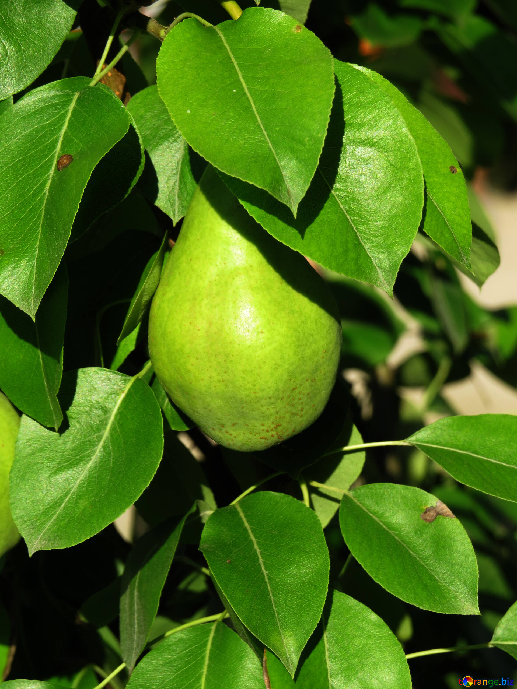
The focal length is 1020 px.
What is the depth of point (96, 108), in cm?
34.0
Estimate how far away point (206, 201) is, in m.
0.352
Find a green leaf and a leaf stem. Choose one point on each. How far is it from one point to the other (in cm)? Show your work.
Green leaf: pixel (353, 188), depth ≈ 32.5 cm
Leaf stem: pixel (365, 446), depth ≈ 40.4 cm
Difference in the image plane ≈ 9.1 cm
Depth difference = 40.4 − 32.5 = 7.9 cm
Total distance = √(difference in the image plane² + depth difference²) = √(9.1² + 7.9²) = 12.1 cm
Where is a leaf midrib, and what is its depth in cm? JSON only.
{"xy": [49, 186], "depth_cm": 32.8}
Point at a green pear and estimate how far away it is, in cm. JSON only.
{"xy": [242, 326], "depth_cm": 33.7}
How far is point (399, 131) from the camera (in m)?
0.328
